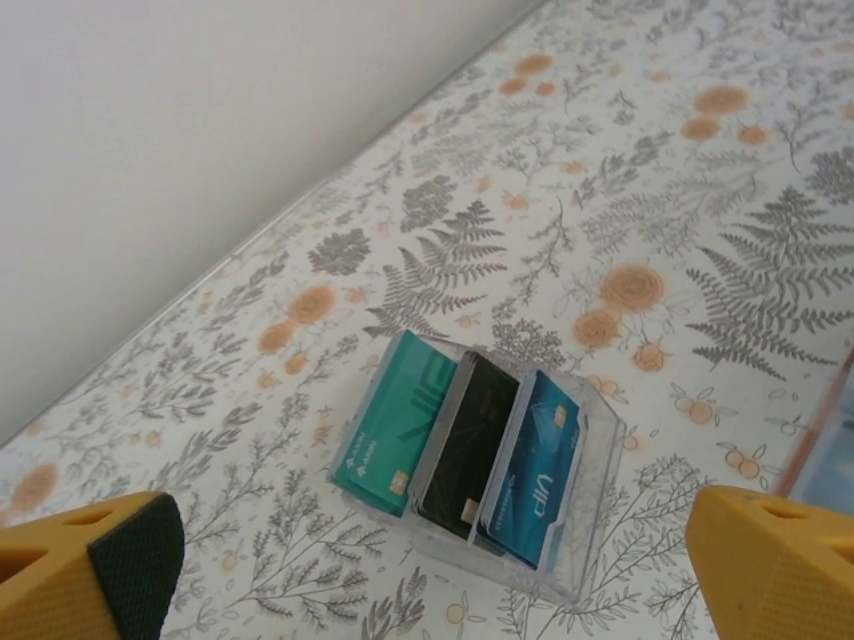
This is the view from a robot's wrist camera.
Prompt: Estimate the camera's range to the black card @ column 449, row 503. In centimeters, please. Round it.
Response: Its depth is about 25 centimeters.

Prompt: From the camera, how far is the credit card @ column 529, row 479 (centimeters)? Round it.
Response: 26 centimeters from the camera.

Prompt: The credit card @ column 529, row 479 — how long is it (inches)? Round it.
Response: I make the credit card @ column 529, row 479 about 4 inches.

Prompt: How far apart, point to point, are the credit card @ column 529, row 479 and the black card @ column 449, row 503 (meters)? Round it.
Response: It comes to 0.04 meters.

